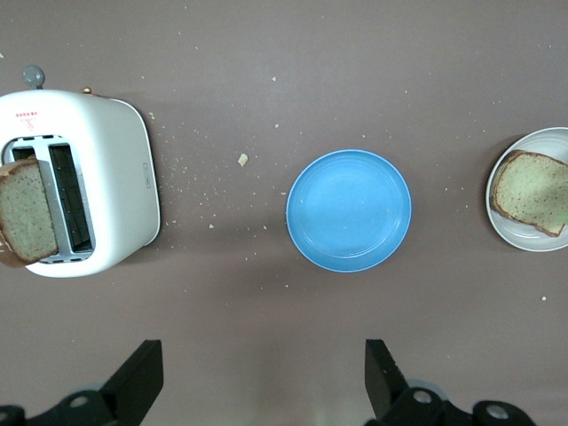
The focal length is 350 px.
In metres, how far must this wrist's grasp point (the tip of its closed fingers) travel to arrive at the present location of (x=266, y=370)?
0.515

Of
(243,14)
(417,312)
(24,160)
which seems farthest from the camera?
(417,312)

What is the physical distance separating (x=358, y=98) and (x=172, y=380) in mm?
593

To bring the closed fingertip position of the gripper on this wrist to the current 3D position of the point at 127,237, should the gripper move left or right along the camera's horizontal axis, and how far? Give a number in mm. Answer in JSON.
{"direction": "left", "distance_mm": 195}

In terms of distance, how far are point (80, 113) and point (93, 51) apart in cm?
19.6

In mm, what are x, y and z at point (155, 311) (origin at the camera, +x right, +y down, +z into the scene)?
(-231, 166, 603)

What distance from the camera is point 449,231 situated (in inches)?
22.67

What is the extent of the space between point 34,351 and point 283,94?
0.632 meters

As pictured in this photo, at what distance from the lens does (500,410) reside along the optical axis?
0.093 metres

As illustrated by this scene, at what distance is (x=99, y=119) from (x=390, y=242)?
1.485ft

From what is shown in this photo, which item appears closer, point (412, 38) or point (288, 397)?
point (412, 38)

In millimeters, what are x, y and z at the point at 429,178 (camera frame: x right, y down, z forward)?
(233, -62, 558)

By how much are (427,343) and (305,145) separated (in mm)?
417

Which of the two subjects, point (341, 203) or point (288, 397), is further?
point (288, 397)

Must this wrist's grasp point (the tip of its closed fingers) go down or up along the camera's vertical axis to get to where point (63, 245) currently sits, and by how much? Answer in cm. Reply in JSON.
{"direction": "up", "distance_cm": 2.8}

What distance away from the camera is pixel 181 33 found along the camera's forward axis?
510 millimetres

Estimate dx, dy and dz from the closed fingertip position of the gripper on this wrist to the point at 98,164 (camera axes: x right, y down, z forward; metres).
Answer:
(-0.207, -0.123, 0.230)

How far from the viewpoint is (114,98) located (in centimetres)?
52.8

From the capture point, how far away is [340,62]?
52.0cm

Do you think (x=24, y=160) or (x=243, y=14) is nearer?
(x=24, y=160)

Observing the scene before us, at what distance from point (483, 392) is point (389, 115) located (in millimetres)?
542

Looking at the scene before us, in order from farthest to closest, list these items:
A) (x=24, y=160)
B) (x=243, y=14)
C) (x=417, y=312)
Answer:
(x=417, y=312) > (x=243, y=14) > (x=24, y=160)

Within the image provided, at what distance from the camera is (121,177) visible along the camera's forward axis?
43.0cm

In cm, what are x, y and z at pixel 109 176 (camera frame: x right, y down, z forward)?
(-21.1, -4.9, 40.8)

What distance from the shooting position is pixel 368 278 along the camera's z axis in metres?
0.592

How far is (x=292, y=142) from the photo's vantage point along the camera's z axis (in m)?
0.544

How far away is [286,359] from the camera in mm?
625
